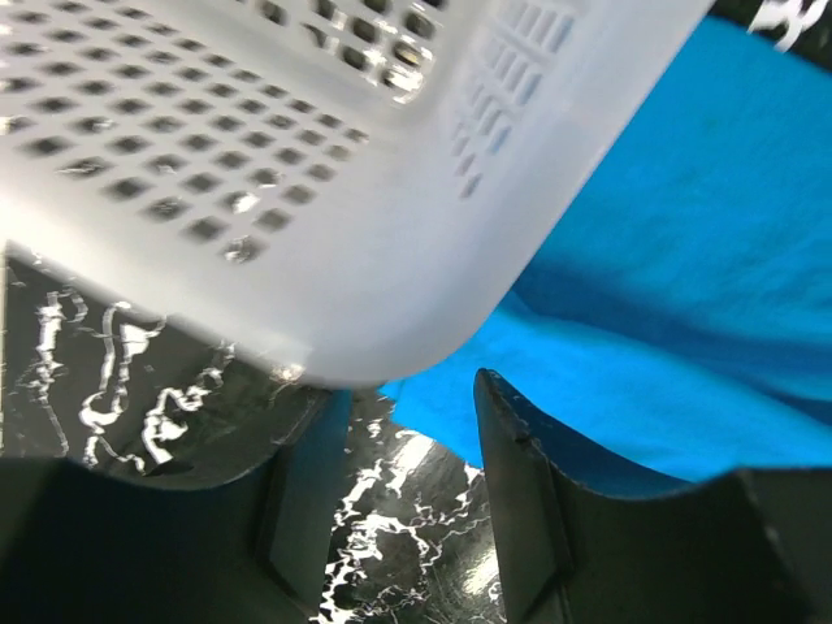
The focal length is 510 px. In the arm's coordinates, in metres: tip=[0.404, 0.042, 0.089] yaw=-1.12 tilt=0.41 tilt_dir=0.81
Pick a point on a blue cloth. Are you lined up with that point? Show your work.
Blue cloth: pixel (666, 324)
Spot straight below the gripper: (441, 281)
Error right in the picture ≈ 0.091 m
Error up in the picture ≈ -0.007 m
Picture right, in the arm's axes = (cos(yaw), sin(yaw)) = (cos(-1.12), sin(-1.12)) = (0.436, -0.900)
Picture up, in the arm's axes = (-sin(yaw), cos(yaw)) = (0.900, 0.436)
Move = error right × picture right + error up × picture up = 0.091 × (0.436, -0.900) + (-0.007) × (0.900, 0.436) = (0.033, -0.085) m
Goal = tip + move = (0.404, 0.042) + (0.033, -0.085) = (0.437, -0.043) m
Distance to move = √(0.033² + (-0.085)²) = 0.091 m
Lined up (within 0.02 m)? 0.091 ≥ 0.02, so no
